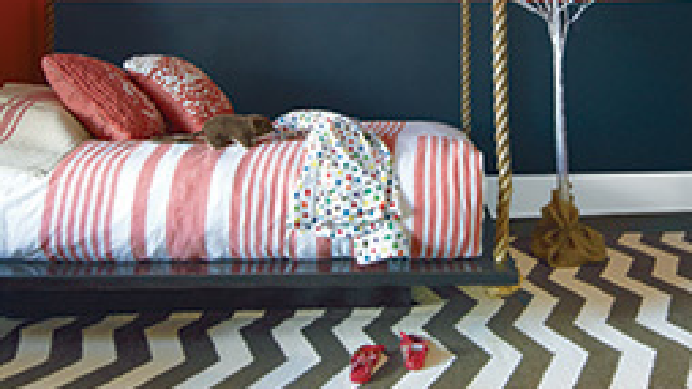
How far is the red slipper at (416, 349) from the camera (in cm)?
222.1
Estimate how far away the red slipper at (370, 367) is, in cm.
217.0
